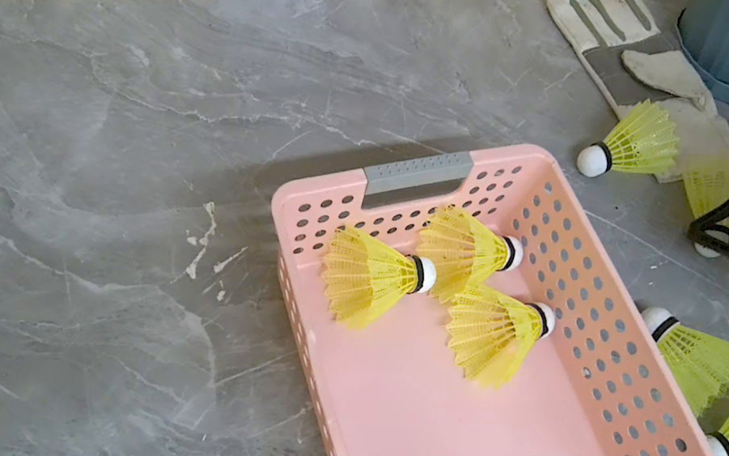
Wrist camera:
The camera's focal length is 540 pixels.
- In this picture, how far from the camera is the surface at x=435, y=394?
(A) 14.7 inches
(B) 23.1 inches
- (A)
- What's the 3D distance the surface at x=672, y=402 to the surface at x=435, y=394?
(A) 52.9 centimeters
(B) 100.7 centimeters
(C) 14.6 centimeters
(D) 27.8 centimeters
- (C)
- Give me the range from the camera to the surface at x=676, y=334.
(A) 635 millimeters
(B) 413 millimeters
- (B)
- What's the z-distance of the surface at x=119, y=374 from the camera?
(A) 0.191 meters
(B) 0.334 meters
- (B)
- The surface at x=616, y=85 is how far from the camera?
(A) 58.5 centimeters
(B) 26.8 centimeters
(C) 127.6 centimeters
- (A)
